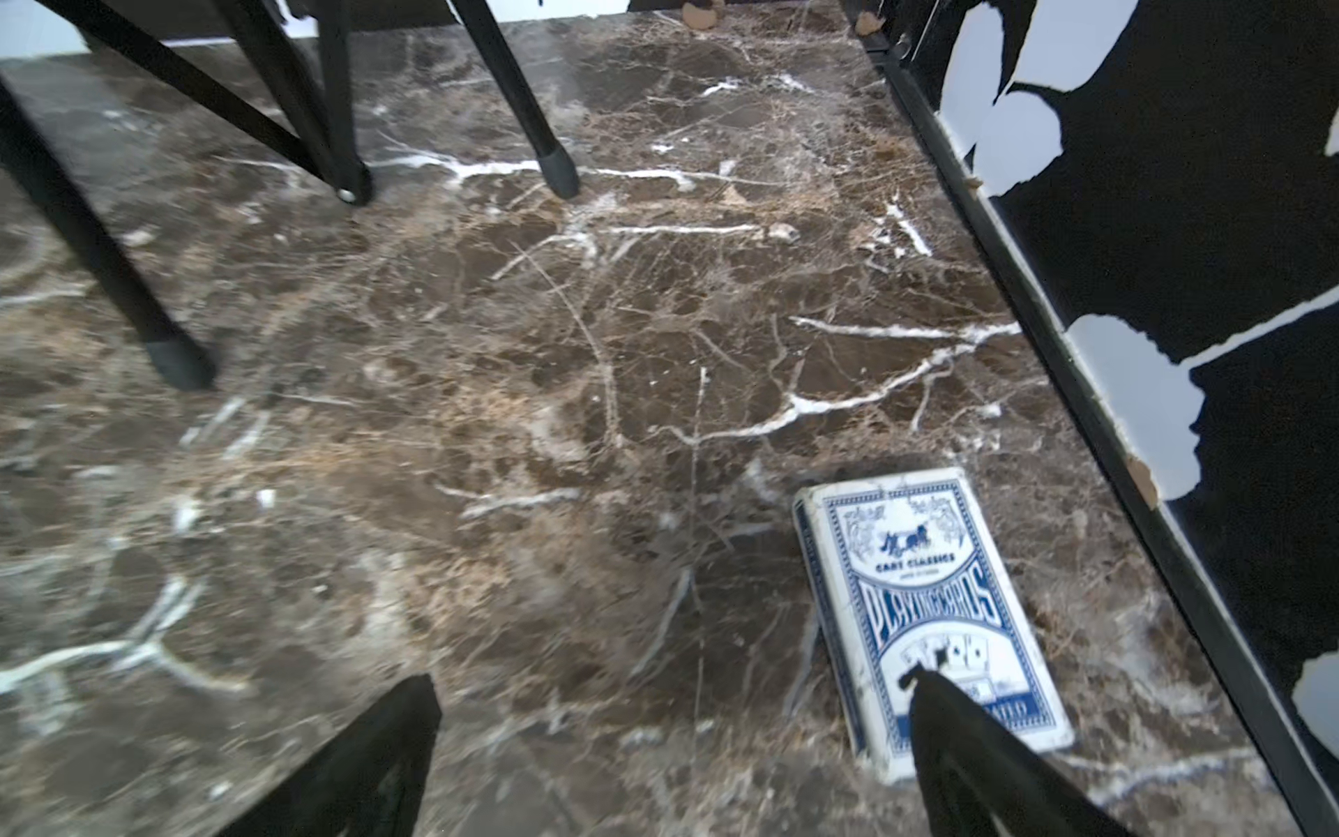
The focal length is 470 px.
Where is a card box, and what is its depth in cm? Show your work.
Position in the image: (932, 616)
Opposite edges: (828, 646), (1017, 597)
Apparent span = sqrt((1017 - 828)^2 + (646 - 597)^2) = 195 px
True span ≈ 7.2 cm
Depth = focal length * true span / apparent span = 470 * 7.2 / 195 = 17.4 cm
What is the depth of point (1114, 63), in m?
0.26
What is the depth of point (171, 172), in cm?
27.1
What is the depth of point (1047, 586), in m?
0.20
